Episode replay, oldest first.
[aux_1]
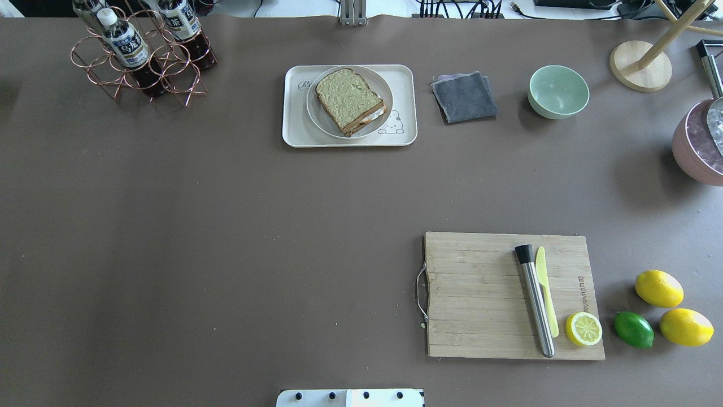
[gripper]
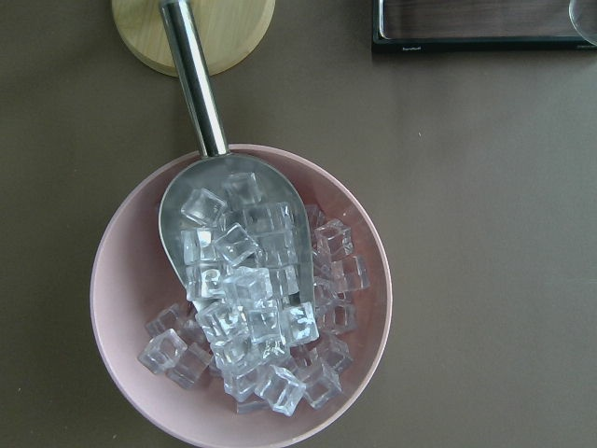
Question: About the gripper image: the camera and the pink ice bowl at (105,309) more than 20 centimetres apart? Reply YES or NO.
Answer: YES

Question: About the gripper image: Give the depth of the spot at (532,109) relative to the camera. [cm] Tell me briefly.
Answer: Looks like 36.6 centimetres.

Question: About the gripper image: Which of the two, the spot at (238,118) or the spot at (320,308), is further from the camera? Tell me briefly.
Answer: The spot at (238,118) lies farther out.

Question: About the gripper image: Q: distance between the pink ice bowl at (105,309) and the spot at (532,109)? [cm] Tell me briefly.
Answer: They're about 37.2 centimetres apart.

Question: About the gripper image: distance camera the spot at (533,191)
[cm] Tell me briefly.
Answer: About 36.2 centimetres from the camera.

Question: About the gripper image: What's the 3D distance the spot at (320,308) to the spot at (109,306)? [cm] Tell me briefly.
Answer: Best guess: 14.7 centimetres.

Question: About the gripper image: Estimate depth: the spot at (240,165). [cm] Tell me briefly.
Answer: Roughly 27.2 centimetres.

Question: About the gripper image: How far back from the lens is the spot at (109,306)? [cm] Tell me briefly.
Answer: Maybe 29.8 centimetres.

